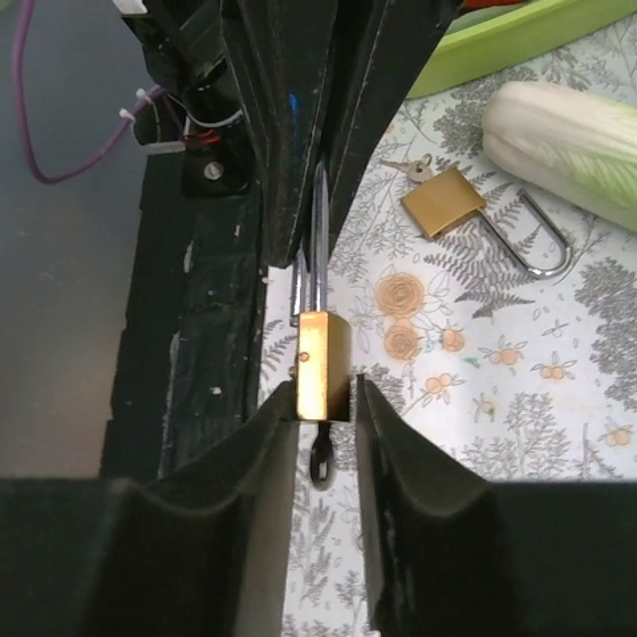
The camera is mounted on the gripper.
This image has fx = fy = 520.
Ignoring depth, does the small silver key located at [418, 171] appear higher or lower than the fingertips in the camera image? higher
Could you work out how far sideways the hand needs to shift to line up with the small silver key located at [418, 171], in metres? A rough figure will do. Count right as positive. 0.08
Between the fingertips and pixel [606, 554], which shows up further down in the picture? pixel [606, 554]
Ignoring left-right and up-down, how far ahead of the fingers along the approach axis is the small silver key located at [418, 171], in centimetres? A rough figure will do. 32
